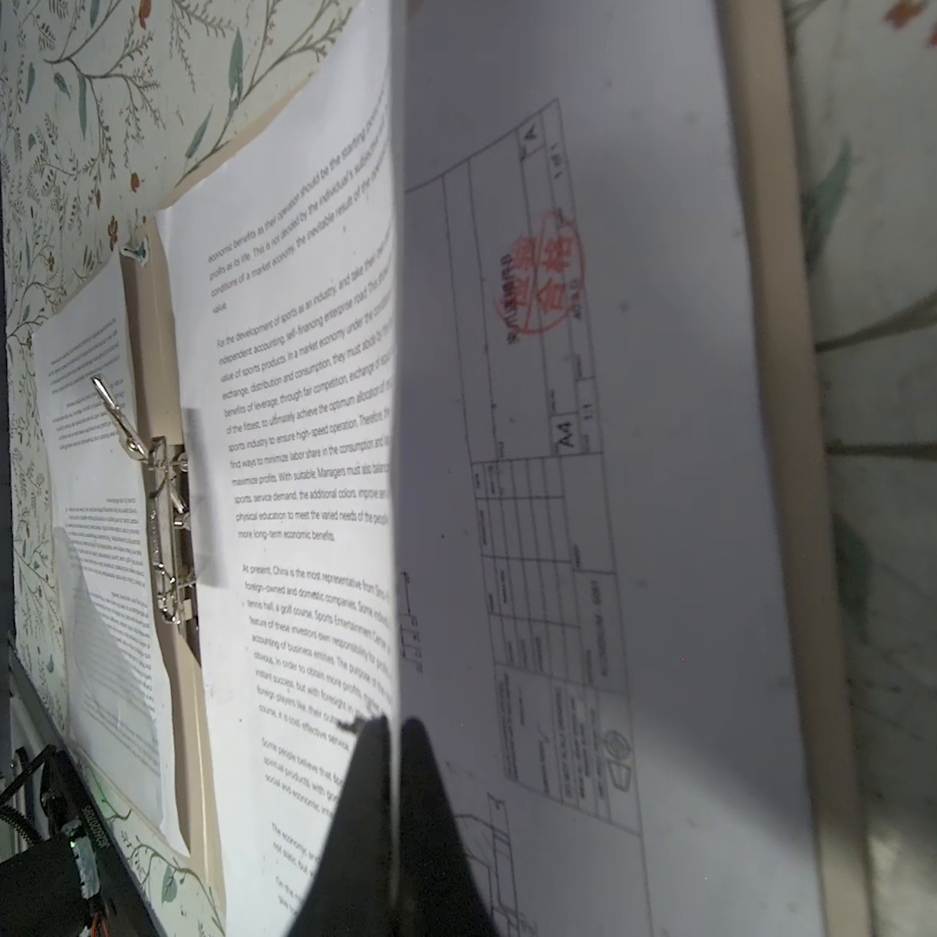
[INFO] the red stamp measured width: 19 mm
[INFO] viewer distance to the red stamp: 120 mm
